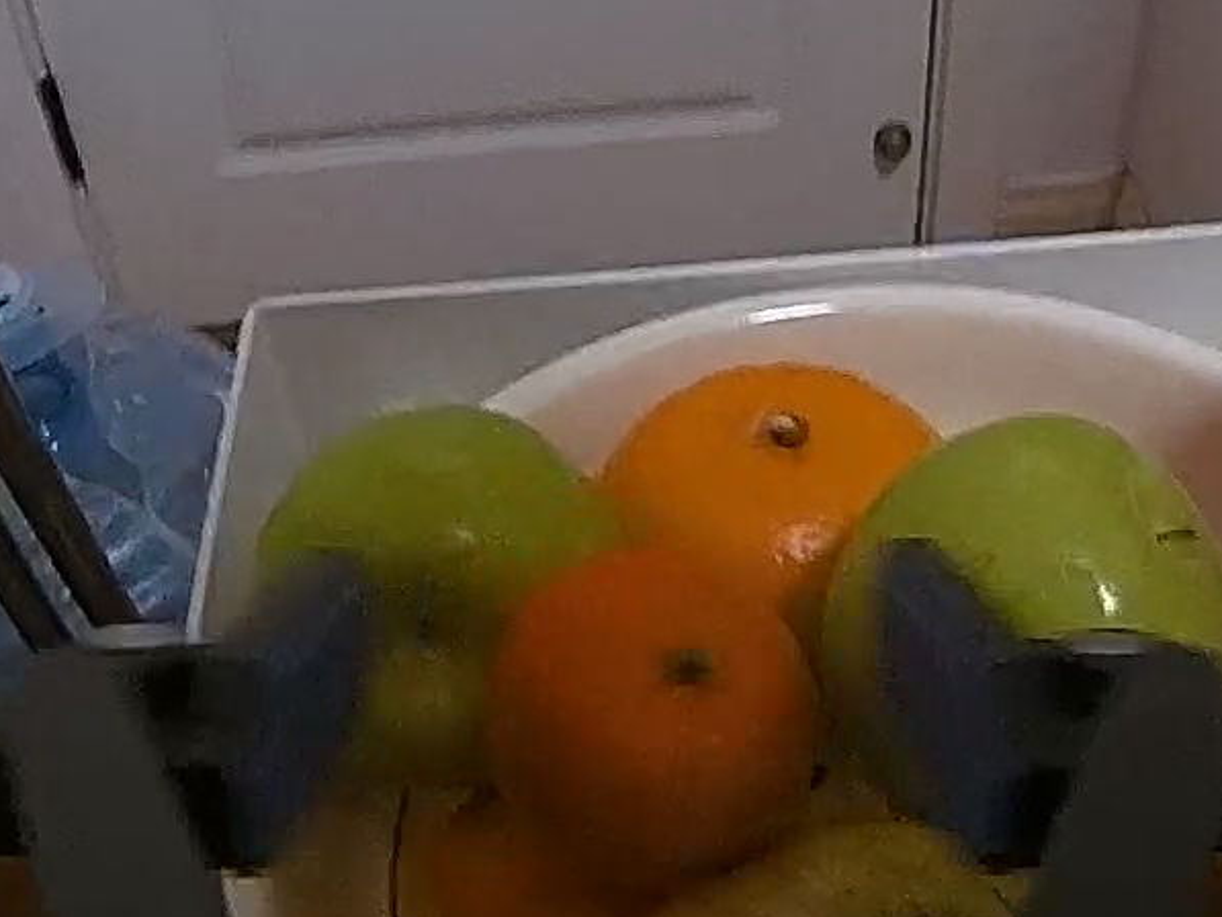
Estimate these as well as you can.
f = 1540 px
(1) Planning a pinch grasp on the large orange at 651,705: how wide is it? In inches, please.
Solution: The real width of the large orange at 651,705 is roughly 1.5 in.
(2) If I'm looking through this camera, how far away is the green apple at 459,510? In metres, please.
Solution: The range from the camera to the green apple at 459,510 is 0.181 m.
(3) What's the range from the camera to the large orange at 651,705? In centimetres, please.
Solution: The large orange at 651,705 sits 15.4 cm from the camera.
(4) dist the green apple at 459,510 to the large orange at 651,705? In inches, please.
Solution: The estimated distance from the large orange at 651,705 to the green apple at 459,510 is 1.5 in.
